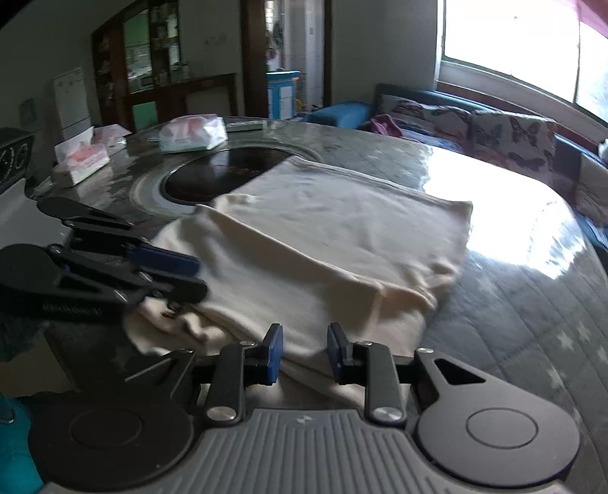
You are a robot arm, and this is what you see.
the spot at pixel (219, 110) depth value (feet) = 7.8
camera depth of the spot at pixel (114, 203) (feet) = 1.2
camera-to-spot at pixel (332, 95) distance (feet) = 6.3
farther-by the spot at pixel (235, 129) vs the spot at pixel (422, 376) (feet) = 1.8
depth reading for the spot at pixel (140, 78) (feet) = 11.3
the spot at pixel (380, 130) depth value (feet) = 4.6
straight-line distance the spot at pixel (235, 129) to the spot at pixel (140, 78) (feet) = 15.6
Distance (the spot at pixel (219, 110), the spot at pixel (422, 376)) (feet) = 9.4
